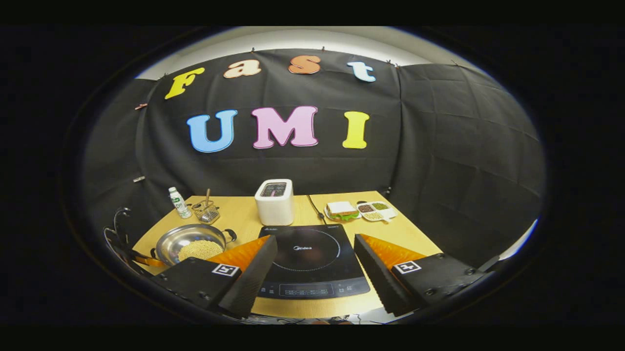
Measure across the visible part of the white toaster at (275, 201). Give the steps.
Physical span ≈ 12.5 cm
Edge pixels: (256, 203), (293, 201)
Apparent span = sqrt((293 - 256)^2 + (203 - 201)^2) = 37 px
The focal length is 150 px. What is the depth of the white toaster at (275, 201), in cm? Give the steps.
Distance from the camera = focal length * physical span / apparent span = 150 * 12.5 / 37 = 50.7 cm
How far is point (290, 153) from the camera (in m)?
0.77
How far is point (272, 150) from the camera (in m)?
0.75
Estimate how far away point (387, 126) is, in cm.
76.1
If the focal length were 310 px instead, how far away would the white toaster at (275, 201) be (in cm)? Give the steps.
Distance from the camera = focal length * physical span / apparent span = 310 * 12.5 / 37 = 104.7 cm
